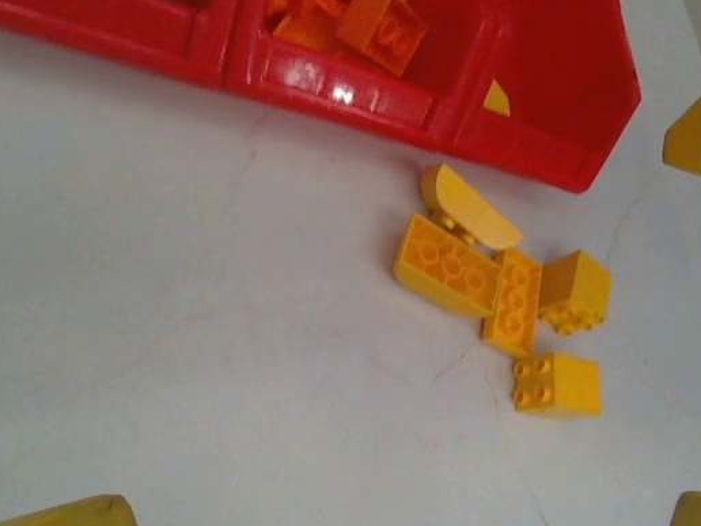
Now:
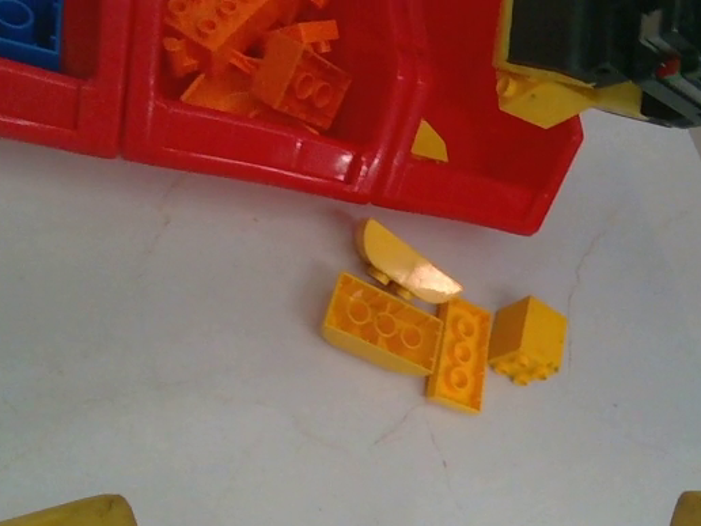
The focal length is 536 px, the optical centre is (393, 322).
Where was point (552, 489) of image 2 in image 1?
[589, 434]
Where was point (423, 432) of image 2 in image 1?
[478, 371]
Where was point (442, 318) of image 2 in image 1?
[500, 265]
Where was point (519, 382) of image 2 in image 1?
[564, 332]
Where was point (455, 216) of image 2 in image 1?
[515, 170]
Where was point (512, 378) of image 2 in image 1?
[557, 328]
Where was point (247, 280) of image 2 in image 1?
[325, 217]
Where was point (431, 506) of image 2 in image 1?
[484, 439]
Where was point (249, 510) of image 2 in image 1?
[327, 428]
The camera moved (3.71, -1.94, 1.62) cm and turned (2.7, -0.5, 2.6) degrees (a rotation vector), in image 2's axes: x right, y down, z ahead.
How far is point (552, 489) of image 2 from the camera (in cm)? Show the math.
In image 1: (589, 434)
Lens distortion: small
With the camera's turn undone = (589, 434) rotated by (-2.7, 0.5, -2.6) degrees = (602, 452)
Disparity in x = 602 - 552 = 50 px
Pixels from centre = 602 - 393 = 209 px
Depth = (focal length * move right - pixels from centre * move ahead) / disparity = (536 * 3.71 - 209 * 1.62) / 50 = (1988.56 - 338.58) / 50 = 1649.98 / 50 = 33.0 cm
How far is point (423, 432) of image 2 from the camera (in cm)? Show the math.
In image 1: (478, 371)
Lens distortion: small
With the camera's turn undone = (478, 371) rotated by (-2.7, 0.5, -2.6) degrees = (486, 393)
Disparity in x = 486 - 423 = 63 px
Pixels from centre = 486 - 393 = 93 px
Depth = (focal length * move right - pixels from centre * move ahead) / disparity = (536 * 3.71 - 93 * 1.62) / 63 = (1988.56 - 150.66) / 63 = 1837.9 / 63 = 29.2 cm
